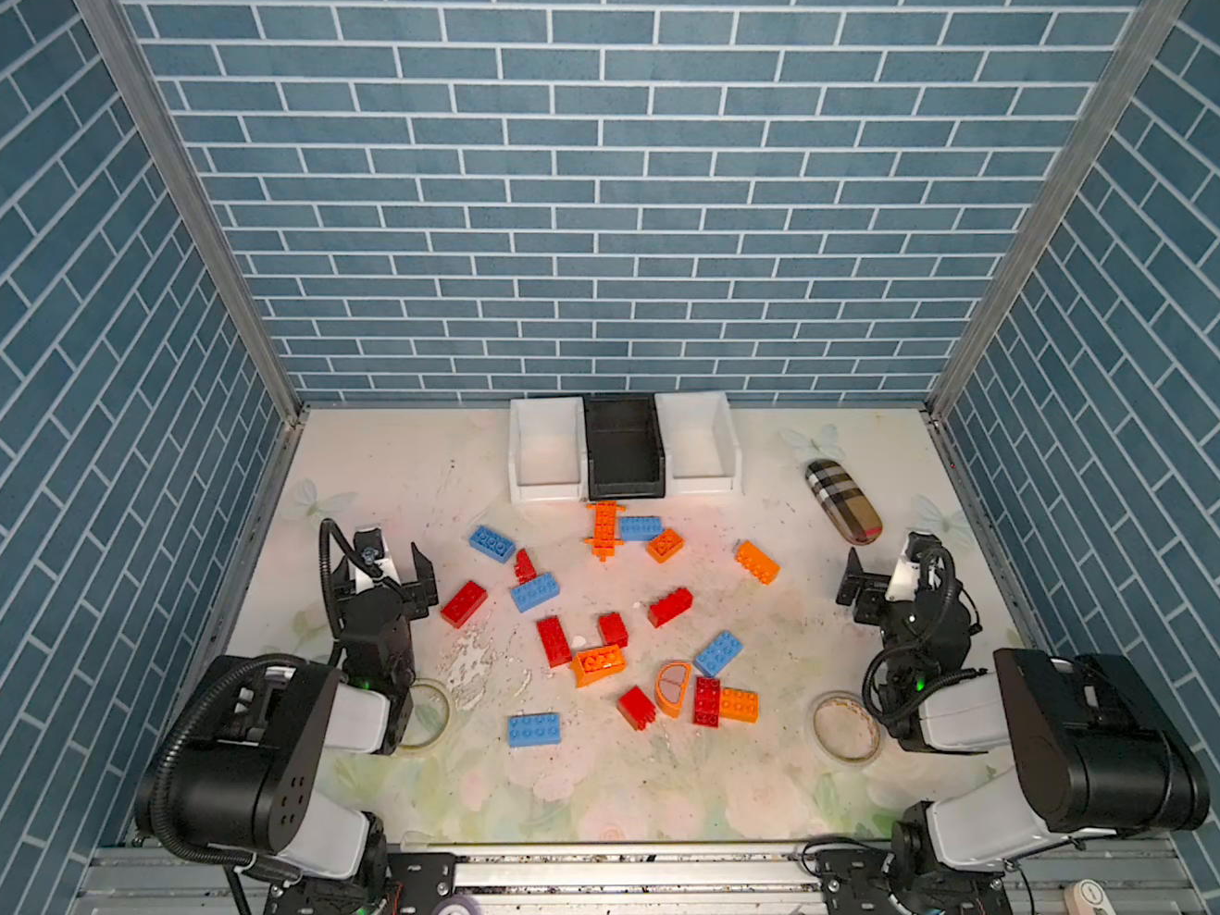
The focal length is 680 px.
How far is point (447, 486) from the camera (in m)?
1.121
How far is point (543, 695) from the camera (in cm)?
89.9
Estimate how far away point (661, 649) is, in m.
0.941
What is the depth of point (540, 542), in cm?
105.0
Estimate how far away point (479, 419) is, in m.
1.231
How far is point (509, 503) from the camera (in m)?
1.064
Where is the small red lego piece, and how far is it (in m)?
(526, 571), 0.981 m
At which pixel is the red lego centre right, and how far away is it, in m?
(673, 606), 0.963 m
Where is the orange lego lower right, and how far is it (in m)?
(741, 704), 0.870 m
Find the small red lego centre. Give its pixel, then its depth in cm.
(611, 627), 93.4 cm
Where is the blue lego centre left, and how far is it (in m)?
(530, 593), 0.974 m
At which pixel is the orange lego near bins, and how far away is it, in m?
(664, 547), 1.030 m
